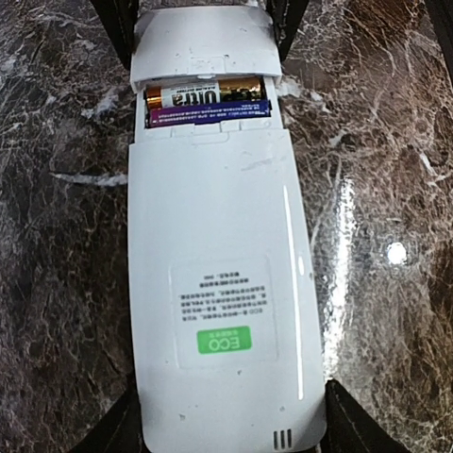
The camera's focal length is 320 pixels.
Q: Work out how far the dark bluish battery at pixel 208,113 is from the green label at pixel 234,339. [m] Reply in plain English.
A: Roughly 0.074 m in a straight line.
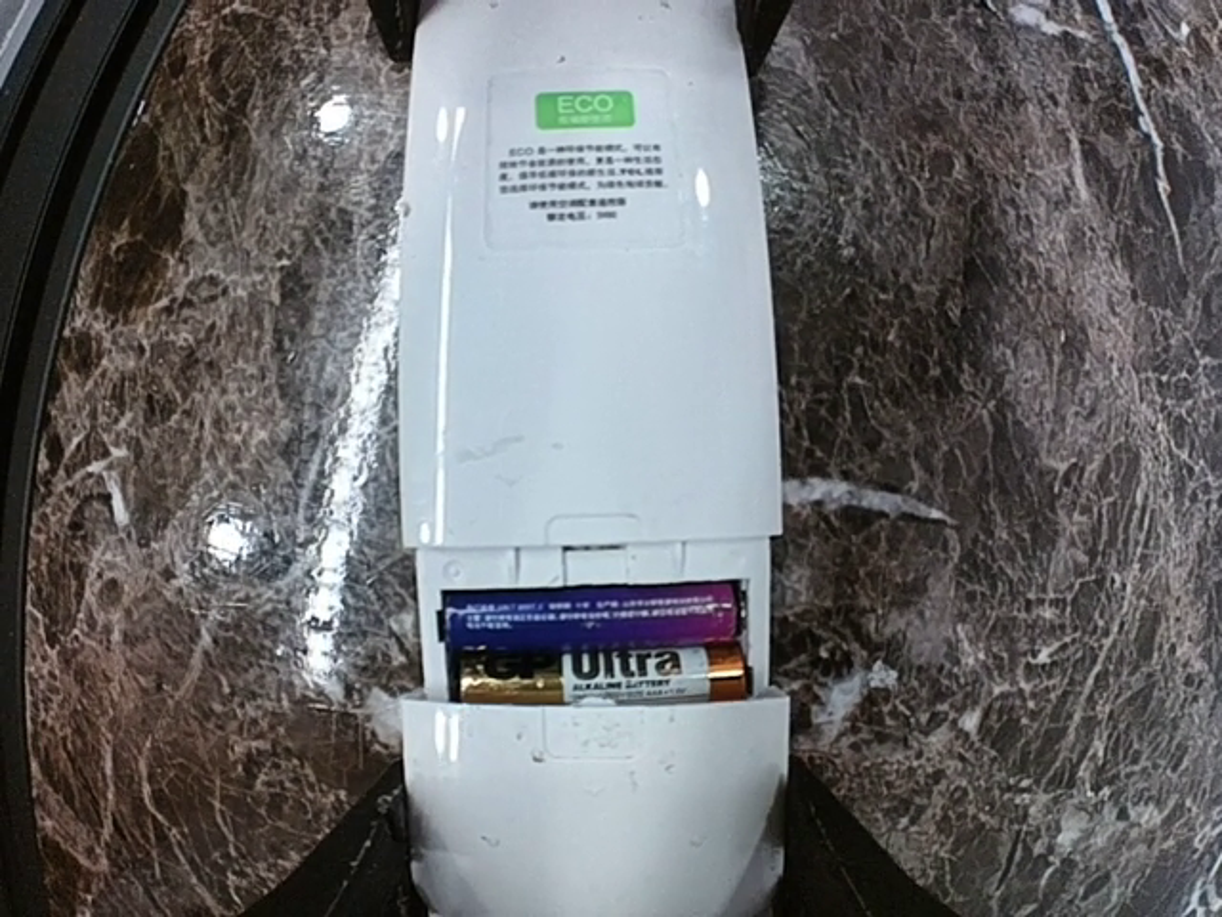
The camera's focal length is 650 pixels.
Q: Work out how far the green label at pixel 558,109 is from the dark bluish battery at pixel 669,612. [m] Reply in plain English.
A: Roughly 0.075 m in a straight line.
